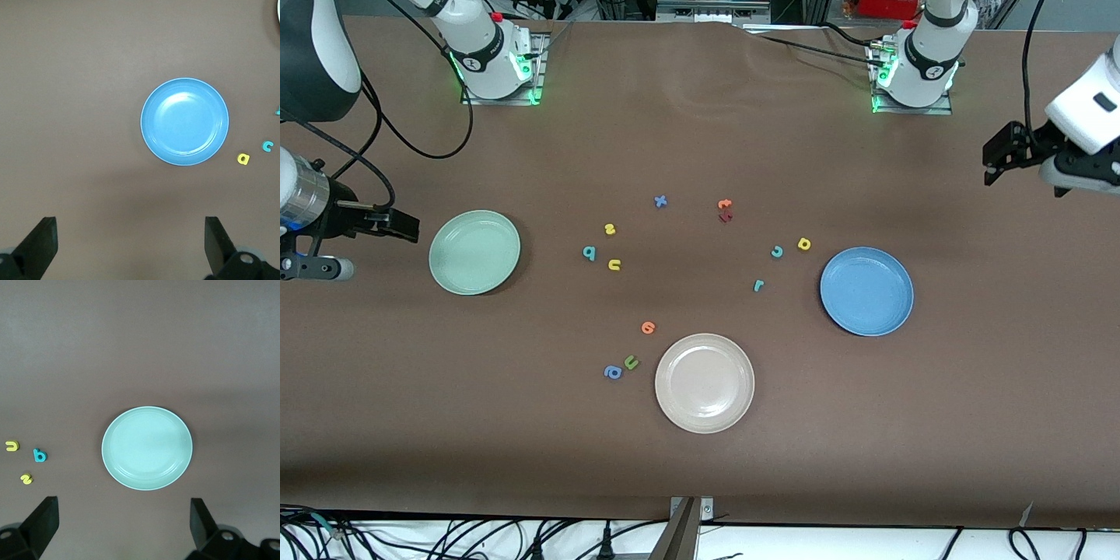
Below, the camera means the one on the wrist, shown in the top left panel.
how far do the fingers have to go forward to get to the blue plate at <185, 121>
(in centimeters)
Something like 41.9 cm.
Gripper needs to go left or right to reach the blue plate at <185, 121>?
The answer is right.
